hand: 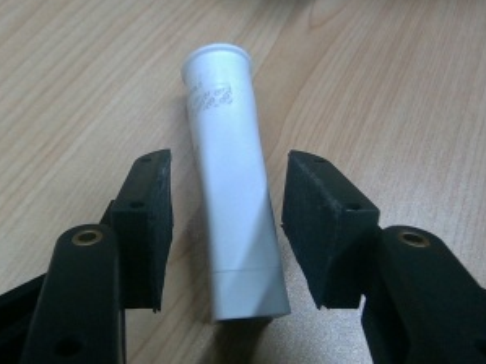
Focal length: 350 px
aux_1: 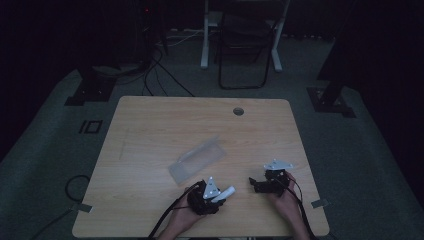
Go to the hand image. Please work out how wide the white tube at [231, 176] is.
17 millimeters

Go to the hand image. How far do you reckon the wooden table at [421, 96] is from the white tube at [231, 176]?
105 millimeters

